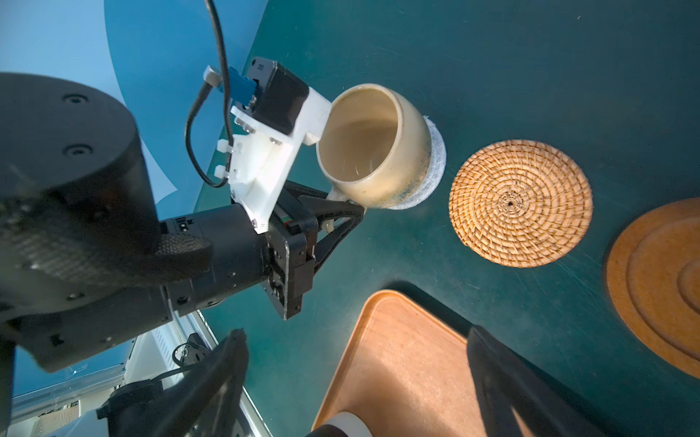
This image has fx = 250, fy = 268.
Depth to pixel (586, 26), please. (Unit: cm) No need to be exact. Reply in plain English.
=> The range from the camera to pixel (586, 26) is 21 cm.
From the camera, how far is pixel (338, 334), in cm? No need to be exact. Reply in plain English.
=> Pixel (338, 334) sits 30 cm from the camera.
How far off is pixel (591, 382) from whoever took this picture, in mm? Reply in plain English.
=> The estimated depth of pixel (591, 382) from the camera is 185 mm.
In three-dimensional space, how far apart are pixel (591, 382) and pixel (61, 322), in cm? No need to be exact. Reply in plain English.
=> The distance of pixel (591, 382) from pixel (61, 322) is about 32 cm.
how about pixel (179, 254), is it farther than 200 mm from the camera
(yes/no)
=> No.
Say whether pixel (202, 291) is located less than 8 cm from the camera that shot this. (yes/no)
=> No.
